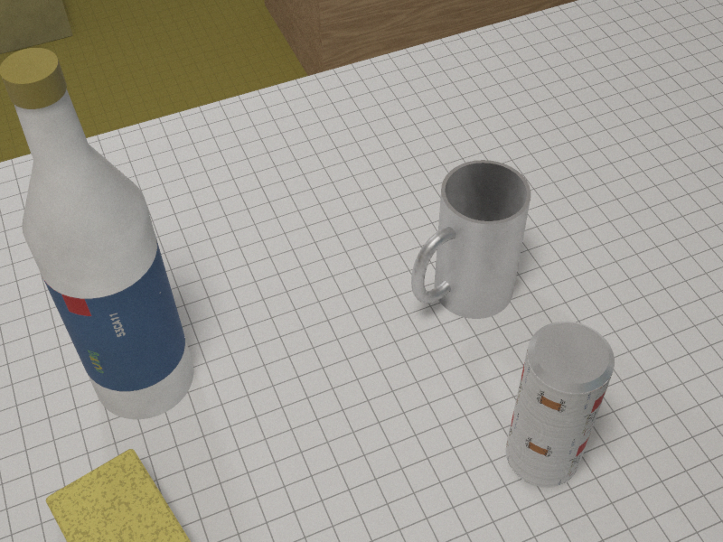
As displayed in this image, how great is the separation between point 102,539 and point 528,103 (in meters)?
0.571

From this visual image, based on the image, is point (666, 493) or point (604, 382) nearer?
point (604, 382)

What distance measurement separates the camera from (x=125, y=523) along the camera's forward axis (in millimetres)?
601

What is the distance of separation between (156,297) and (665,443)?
379mm

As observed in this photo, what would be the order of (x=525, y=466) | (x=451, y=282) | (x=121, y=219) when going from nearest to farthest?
(x=121, y=219), (x=525, y=466), (x=451, y=282)

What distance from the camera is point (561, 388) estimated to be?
54.3 centimetres

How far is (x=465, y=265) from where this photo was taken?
69.0cm

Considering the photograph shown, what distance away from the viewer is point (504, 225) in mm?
653

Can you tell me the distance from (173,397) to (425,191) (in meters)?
0.299

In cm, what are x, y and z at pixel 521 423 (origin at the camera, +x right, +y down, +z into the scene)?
(10.6, 10.0, 60.0)

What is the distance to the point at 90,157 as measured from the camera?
1.721 feet

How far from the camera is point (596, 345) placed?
55.9 centimetres

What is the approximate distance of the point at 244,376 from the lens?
707mm

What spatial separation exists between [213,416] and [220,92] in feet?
4.796

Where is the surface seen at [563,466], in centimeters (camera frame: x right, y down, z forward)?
(13.7, 13.3, 61.7)

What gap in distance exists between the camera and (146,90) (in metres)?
2.047

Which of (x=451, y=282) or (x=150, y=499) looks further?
(x=451, y=282)

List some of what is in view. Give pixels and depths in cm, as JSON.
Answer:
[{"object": "can", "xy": [558, 402], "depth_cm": 55.4}, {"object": "mug", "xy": [475, 245], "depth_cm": 66.9}]
